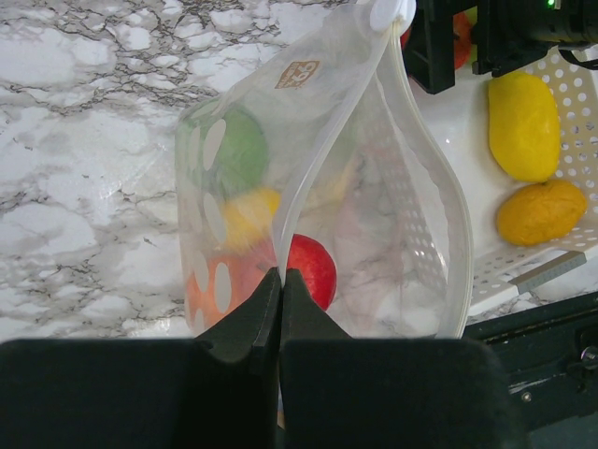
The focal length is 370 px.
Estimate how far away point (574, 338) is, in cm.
45.7
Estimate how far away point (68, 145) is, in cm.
34.1
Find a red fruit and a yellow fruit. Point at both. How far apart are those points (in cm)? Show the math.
Red fruit: pixel (308, 256), depth ≈ 26.6 cm
Yellow fruit: pixel (524, 114), depth ≈ 36.5 cm
Gap in the image plane ≈ 25.8 cm
Depth gap = 36.5 − 26.6 = 9.9 cm
Distance = √(gap in the image plane² + depth gap²) = √(25.8² + 9.9²) = 27.6 cm
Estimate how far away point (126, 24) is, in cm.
34.3
